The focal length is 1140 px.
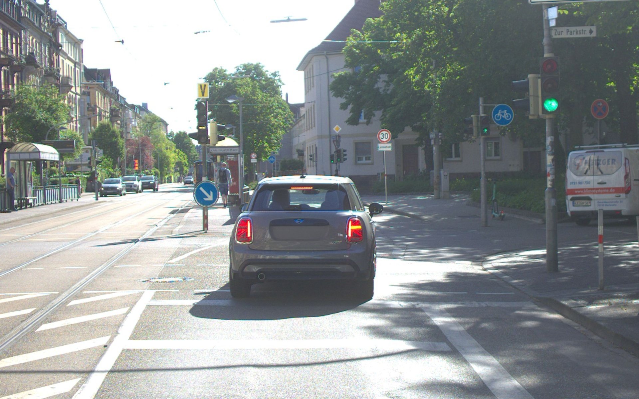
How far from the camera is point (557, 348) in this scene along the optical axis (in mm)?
9871

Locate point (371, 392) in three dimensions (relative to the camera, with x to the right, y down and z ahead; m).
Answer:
(0.38, 1.36, 7.95)

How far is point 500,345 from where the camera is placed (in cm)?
1029

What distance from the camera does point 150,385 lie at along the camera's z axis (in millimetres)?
8127

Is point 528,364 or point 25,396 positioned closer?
point 25,396

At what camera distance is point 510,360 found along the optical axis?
9.39 metres

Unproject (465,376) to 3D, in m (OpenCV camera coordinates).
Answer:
(1.13, 1.37, 8.71)

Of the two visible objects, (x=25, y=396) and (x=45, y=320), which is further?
(x=45, y=320)

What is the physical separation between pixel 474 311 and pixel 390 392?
15.2 ft

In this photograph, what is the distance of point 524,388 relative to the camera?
826cm

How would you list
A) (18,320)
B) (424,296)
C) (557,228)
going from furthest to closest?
(557,228)
(424,296)
(18,320)

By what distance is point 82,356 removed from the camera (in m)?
9.31

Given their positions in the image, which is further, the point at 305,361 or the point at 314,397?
the point at 305,361

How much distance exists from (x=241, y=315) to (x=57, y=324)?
1.94 metres

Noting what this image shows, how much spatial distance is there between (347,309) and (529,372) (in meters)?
3.90

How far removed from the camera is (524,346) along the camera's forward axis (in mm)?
10080

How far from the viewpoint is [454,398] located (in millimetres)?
7829

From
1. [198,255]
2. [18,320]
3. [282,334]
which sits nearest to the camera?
[282,334]

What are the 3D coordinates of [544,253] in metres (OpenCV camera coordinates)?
(4.04, 1.02, 20.28)

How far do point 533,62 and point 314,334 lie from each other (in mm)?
25070

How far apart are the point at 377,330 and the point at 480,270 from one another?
679 cm

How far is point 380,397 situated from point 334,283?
4.84m

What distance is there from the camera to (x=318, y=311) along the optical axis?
12.4m
